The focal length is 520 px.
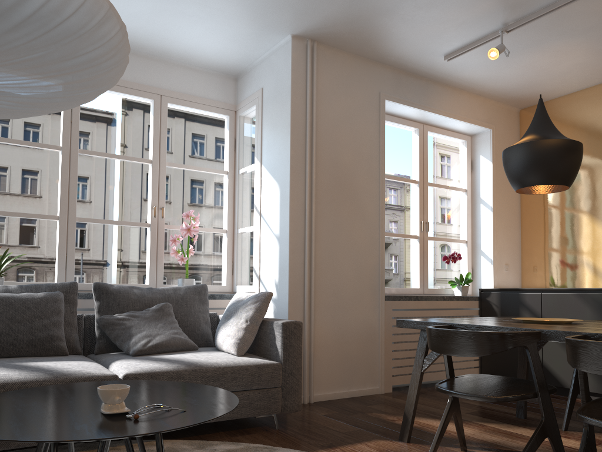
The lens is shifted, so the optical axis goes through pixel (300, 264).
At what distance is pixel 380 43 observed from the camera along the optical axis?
4.09 m

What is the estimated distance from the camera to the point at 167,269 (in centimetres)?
5264

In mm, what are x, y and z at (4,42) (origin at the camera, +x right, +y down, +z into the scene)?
(-783, -588, 1376)

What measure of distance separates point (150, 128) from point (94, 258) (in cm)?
2425

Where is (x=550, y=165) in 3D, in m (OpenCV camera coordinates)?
(1.31, -0.52, 2.72)

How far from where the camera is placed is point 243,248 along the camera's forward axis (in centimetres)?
3050

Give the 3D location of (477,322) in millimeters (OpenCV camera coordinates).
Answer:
(944, 305, 2777)

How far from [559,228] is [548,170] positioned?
2671mm

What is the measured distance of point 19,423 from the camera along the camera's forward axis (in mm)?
1364

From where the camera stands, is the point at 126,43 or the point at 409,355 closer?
the point at 126,43

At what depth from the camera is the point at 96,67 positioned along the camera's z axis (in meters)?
1.65

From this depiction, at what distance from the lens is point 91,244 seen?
53554mm

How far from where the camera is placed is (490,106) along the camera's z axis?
5.25 metres

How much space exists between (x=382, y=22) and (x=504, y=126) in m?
2.23

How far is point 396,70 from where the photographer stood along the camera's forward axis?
4.56 meters

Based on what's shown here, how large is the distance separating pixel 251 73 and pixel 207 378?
2.82 metres

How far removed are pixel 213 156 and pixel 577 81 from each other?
2025 inches

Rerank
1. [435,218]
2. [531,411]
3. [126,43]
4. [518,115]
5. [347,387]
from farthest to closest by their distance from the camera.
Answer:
[435,218], [518,115], [347,387], [531,411], [126,43]

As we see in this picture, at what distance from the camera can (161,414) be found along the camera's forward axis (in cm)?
149

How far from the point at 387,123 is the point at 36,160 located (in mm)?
39341

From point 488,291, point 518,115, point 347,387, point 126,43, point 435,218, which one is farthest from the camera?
point 435,218

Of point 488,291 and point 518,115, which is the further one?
point 518,115
